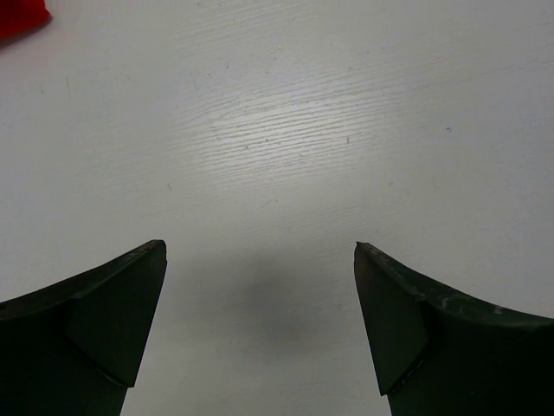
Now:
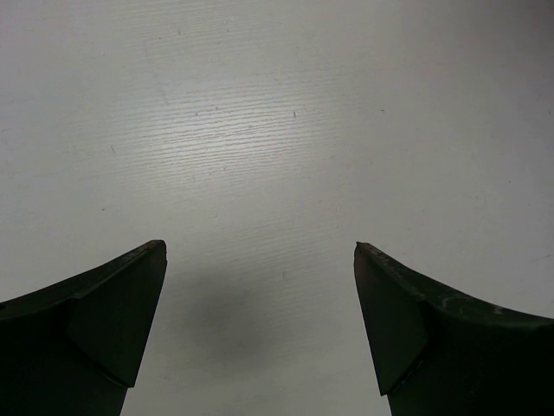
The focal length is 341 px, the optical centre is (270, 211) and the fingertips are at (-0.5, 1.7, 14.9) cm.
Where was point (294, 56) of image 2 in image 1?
[348, 77]
